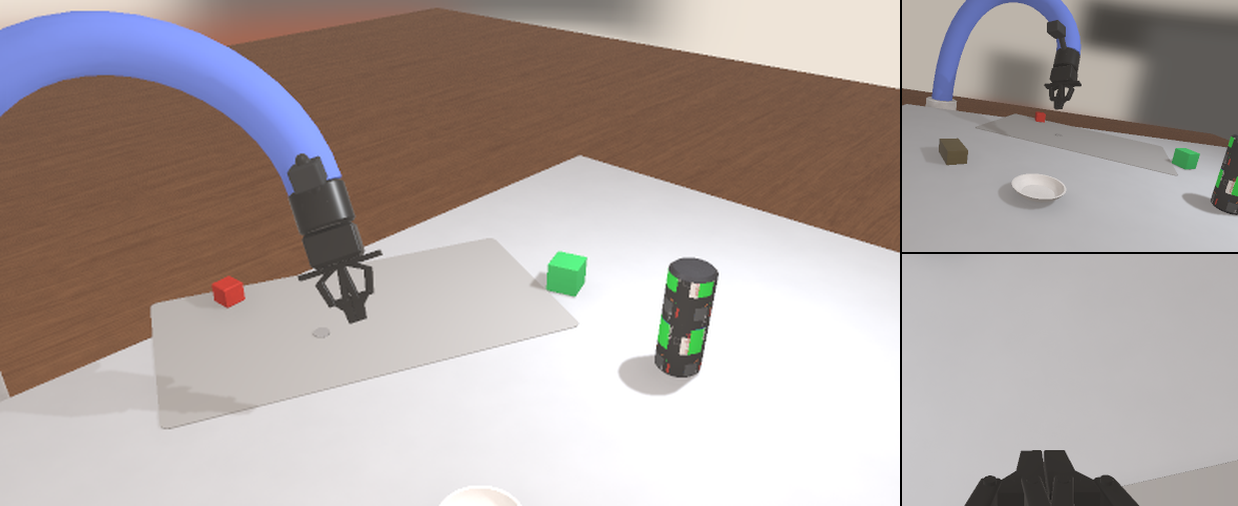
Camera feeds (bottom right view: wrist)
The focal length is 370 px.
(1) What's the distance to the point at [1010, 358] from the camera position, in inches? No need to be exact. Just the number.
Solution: 11
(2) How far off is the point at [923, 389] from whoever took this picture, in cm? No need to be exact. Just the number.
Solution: 28
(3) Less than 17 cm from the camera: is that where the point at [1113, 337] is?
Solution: no
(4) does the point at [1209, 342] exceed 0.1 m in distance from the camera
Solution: yes
